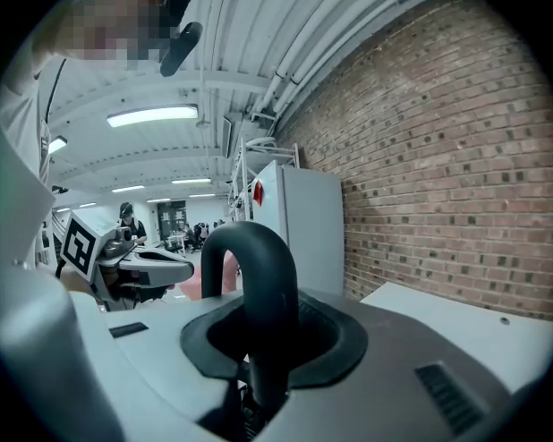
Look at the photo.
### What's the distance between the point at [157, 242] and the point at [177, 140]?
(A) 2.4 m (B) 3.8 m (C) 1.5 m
B

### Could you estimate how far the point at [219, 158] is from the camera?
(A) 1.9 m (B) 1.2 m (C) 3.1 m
C

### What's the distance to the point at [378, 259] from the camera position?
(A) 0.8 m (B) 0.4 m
A

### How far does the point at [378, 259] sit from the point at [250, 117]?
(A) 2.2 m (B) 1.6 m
A

